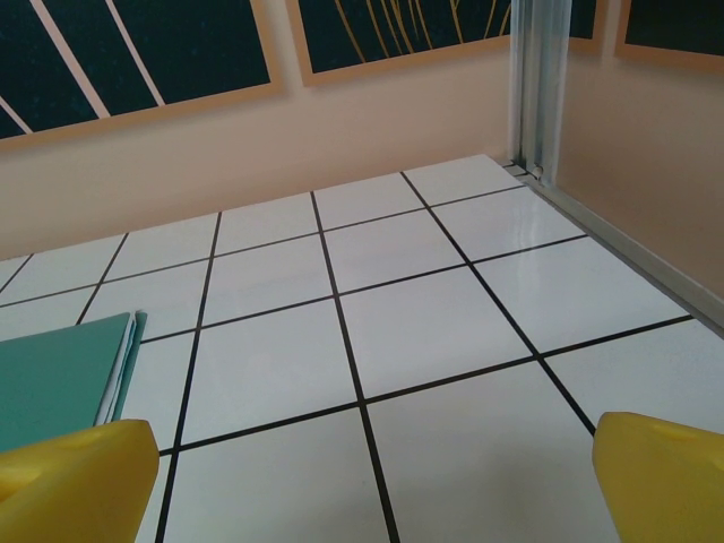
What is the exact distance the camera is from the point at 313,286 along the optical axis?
0.336m

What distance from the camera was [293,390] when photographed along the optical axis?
0.832 ft

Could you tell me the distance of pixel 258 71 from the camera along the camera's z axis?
435 millimetres

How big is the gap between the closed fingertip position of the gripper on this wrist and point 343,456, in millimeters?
132

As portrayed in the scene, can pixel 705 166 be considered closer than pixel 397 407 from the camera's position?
No

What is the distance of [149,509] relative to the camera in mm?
206

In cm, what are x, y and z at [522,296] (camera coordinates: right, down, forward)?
(10.4, 1.3, 29.0)

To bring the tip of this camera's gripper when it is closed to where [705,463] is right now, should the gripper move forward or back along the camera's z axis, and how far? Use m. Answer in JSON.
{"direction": "back", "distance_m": 0.026}

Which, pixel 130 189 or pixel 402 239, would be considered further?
pixel 130 189

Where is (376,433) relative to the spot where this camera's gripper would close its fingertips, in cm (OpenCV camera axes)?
(0.5, 4.4, 12.9)

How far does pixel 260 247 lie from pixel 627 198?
32.8 centimetres

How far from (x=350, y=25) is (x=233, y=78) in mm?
124

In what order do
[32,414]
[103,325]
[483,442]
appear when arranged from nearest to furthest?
1. [483,442]
2. [32,414]
3. [103,325]

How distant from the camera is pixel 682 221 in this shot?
34.0 cm

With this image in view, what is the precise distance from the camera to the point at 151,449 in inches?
3.66

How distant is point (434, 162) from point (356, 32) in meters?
0.160

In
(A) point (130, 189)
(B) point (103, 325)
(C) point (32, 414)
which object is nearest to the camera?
(C) point (32, 414)

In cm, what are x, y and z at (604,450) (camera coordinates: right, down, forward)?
(4.9, 3.5, 8.9)

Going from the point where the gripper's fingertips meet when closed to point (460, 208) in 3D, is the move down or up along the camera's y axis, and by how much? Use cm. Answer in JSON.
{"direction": "up", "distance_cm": 9.5}

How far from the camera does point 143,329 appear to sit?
324 mm

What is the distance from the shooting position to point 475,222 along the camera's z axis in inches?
14.87

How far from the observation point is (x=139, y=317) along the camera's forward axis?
33.8 cm

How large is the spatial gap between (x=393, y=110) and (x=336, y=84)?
6.5 cm

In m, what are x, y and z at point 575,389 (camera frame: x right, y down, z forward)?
(0.108, 0.057, 0.225)

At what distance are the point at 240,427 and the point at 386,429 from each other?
79 mm

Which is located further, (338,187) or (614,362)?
(338,187)

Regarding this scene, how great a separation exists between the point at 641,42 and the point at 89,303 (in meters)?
0.492
